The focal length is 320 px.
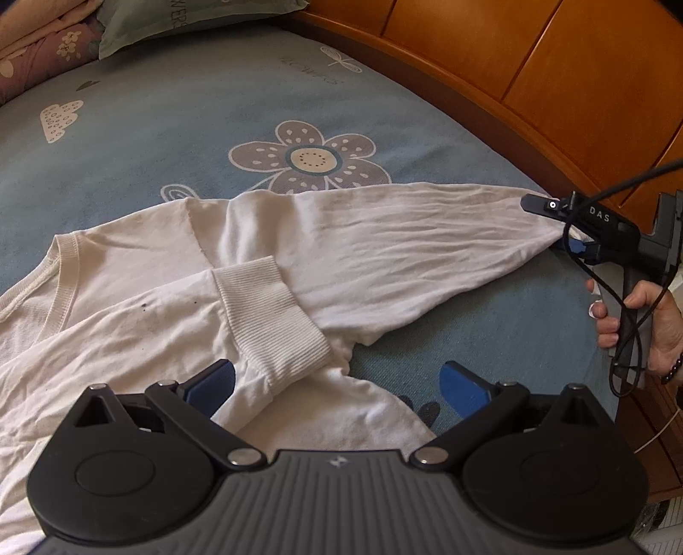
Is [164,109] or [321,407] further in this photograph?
[164,109]

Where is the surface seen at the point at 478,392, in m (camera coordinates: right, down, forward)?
(0.051, 0.038, 0.103)

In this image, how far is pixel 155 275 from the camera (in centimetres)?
18.9

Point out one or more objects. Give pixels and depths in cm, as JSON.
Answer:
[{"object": "white shirt", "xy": [256, 273], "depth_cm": 20.4}, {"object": "bed", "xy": [170, 128], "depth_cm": 28.1}, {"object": "wooden headboard", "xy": [533, 64], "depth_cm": 32.8}]

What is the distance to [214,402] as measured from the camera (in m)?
0.113

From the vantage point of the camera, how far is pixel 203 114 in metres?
0.306

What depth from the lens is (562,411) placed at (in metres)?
0.068

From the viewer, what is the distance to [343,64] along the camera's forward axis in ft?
1.578

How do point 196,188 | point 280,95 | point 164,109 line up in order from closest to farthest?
point 196,188, point 164,109, point 280,95

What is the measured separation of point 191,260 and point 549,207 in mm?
302

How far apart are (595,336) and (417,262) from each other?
0.248m

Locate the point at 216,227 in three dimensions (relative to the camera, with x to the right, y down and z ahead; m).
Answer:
(-0.090, -0.045, 0.221)

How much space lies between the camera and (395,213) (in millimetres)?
282

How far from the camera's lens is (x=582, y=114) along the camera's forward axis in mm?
319

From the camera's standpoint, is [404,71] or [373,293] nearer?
[373,293]

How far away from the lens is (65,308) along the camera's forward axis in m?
0.156

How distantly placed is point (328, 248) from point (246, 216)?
2.65 inches

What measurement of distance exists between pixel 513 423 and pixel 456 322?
0.166 meters
